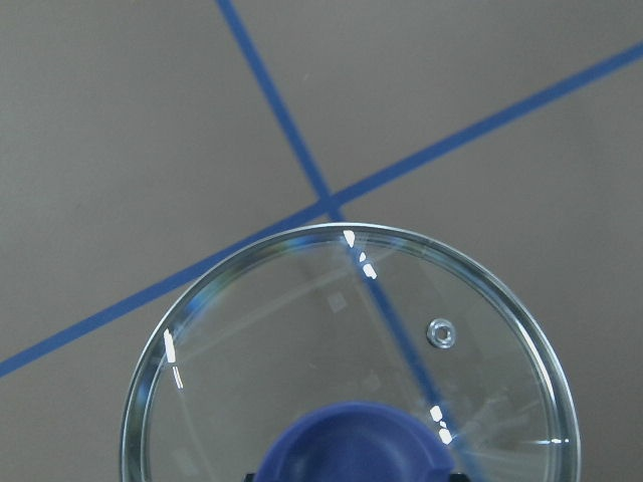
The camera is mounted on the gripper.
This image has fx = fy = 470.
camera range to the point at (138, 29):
33.7 cm
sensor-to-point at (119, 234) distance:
33.4 cm
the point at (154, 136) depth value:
33.4 cm
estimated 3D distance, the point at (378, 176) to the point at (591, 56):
16.3 cm
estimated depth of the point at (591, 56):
31.1 cm
